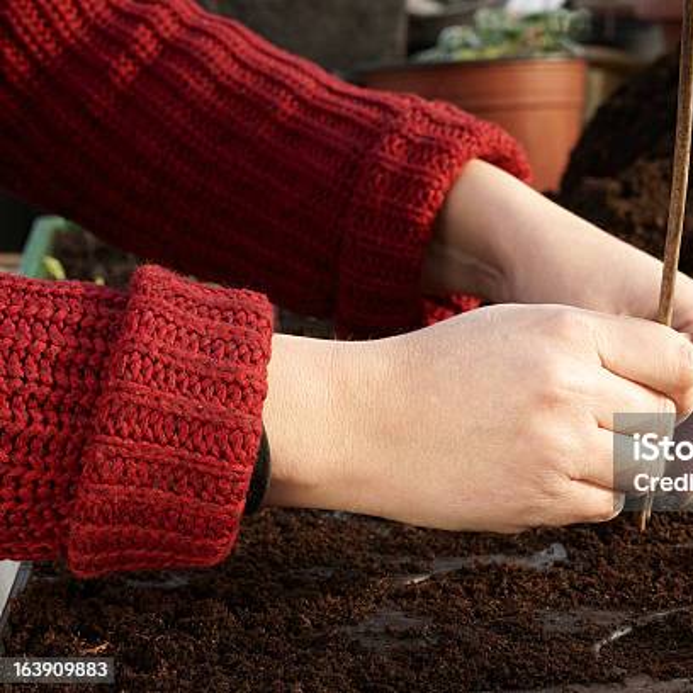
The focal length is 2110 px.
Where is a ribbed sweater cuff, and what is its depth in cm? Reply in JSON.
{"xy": [172, 430], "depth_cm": 74.7}
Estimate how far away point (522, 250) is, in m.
0.93
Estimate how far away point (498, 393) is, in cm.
76.6
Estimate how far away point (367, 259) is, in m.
0.97
